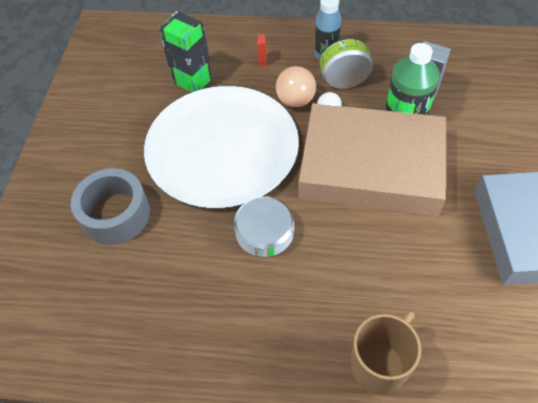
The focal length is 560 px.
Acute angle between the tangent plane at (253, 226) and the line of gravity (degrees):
90
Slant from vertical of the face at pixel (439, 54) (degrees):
89
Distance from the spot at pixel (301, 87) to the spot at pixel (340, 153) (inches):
5.5
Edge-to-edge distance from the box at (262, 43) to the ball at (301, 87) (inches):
2.6
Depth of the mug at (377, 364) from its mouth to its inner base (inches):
3.3
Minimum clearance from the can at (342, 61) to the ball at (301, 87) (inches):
0.7
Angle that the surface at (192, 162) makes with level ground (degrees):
0
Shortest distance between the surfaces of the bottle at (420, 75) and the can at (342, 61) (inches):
2.1
